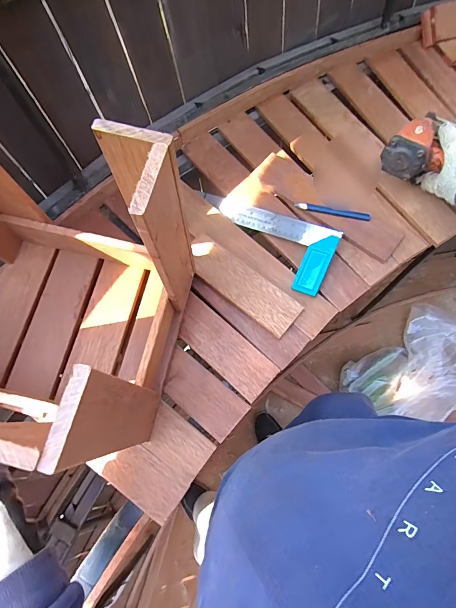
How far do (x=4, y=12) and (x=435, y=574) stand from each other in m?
0.659

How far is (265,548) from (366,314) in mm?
1244

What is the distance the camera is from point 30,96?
0.489m

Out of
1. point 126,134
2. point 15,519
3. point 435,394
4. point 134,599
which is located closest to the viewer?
point 126,134

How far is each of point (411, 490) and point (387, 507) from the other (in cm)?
1.8

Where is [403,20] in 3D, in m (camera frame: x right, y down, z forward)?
(0.384, -0.621, 0.763)

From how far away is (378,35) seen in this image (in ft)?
2.476

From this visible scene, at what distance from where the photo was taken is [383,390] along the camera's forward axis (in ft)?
4.058

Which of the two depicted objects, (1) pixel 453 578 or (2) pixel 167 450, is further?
(2) pixel 167 450

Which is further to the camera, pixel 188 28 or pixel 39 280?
pixel 188 28

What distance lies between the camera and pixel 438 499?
19.1cm

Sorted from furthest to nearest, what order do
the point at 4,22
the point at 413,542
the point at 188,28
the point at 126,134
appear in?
the point at 188,28, the point at 4,22, the point at 126,134, the point at 413,542

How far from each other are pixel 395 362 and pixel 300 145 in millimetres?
961

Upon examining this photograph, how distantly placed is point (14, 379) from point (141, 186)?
376 millimetres

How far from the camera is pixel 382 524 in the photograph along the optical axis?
20.2 centimetres

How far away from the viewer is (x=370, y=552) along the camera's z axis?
0.194 m

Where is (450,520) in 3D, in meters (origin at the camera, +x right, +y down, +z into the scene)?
(0.113, 0.110, 0.177)

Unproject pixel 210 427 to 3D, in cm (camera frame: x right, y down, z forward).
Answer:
(-2.4, 17.1, 48.0)

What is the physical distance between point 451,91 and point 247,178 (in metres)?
0.476

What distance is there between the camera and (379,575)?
18.1 centimetres

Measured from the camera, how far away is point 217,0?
59.0cm

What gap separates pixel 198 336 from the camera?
1.728ft

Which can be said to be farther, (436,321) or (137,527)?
(436,321)
